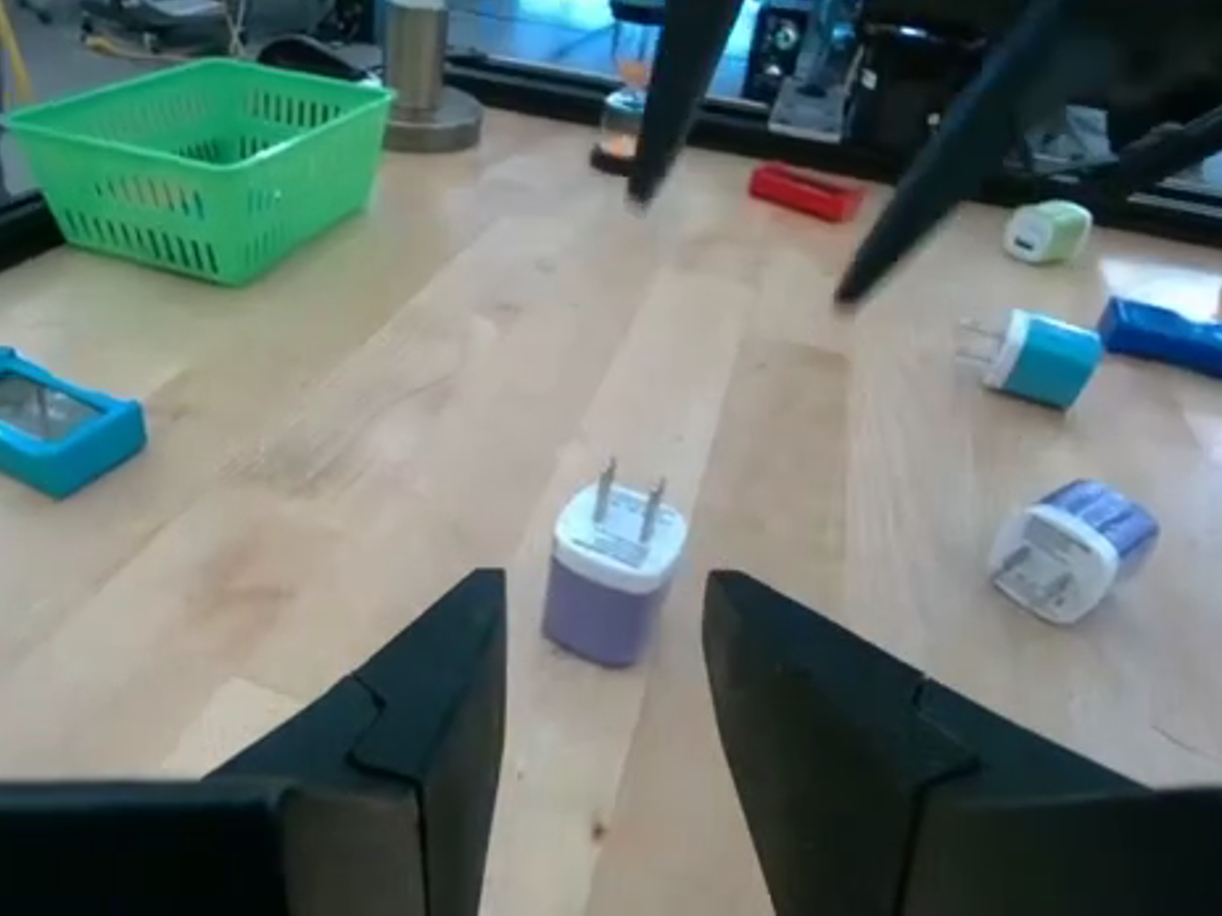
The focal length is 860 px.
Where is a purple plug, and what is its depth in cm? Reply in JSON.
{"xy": [613, 560], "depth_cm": 19.8}
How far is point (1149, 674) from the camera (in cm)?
23.1
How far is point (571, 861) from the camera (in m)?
0.17
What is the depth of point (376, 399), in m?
0.30
